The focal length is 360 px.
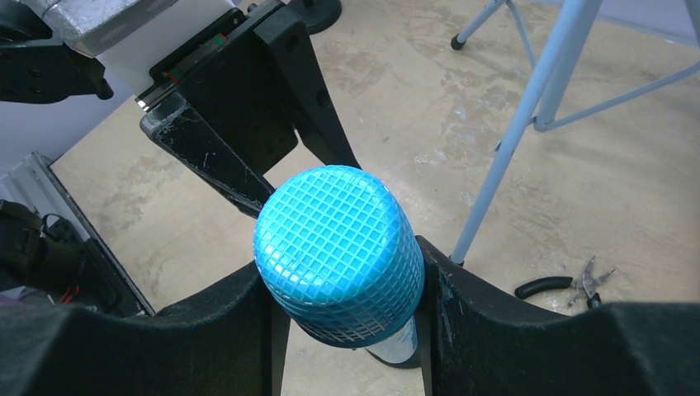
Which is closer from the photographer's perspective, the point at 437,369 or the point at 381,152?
the point at 437,369

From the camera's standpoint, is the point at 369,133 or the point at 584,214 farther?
the point at 369,133

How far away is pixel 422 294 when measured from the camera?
0.109 metres

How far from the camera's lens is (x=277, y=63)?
0.161 m

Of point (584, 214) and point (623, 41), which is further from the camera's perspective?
point (623, 41)

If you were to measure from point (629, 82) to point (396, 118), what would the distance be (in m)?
0.299

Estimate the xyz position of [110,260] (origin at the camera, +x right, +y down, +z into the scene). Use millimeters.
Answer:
(-349, 80, 502)

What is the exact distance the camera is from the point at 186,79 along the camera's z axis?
0.494ft

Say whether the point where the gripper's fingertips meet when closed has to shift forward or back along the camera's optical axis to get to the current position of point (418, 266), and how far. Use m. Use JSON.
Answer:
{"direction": "back", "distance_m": 0.049}

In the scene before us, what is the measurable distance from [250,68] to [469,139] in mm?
357

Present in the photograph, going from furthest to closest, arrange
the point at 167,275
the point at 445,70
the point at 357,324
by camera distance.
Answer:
the point at 445,70, the point at 167,275, the point at 357,324

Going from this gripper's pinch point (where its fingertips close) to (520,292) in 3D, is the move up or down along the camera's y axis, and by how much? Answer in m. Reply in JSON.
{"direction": "down", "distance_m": 0.075}

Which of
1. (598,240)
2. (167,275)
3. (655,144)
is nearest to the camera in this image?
(598,240)

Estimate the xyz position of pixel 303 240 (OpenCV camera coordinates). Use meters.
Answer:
(-0.012, 0.008, 0.080)

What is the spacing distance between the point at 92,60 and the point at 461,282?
0.241 m

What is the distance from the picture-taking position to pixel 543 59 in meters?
0.261

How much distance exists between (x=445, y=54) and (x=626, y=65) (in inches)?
9.30

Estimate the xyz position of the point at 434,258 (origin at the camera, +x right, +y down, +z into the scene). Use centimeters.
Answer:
(2.4, 1.7, 11.1)

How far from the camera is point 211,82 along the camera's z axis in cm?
15.9

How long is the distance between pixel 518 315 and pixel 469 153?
416 mm

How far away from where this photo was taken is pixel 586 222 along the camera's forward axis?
1.276ft

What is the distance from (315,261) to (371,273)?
0.040 ft

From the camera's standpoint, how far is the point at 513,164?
1.436 feet

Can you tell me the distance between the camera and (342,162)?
20.0 cm

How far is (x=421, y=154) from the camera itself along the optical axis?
47.3cm

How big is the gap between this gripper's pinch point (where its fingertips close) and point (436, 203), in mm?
305

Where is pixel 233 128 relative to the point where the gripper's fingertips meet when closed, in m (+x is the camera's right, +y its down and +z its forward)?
(-0.063, -0.055, 0.037)
